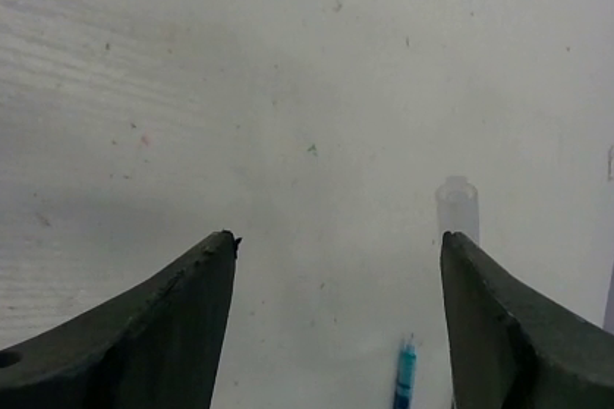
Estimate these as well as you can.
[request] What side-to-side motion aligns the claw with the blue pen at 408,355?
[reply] Right by 3 centimetres
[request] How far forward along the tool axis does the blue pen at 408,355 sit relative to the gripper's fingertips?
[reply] 6 centimetres
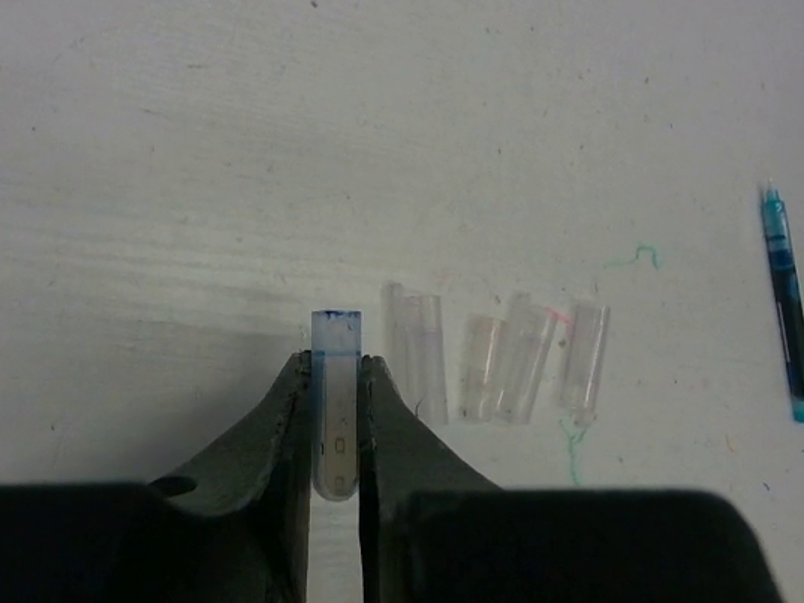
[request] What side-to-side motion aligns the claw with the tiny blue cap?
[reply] Right by 21 centimetres
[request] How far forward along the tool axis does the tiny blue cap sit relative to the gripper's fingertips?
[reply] 6 centimetres
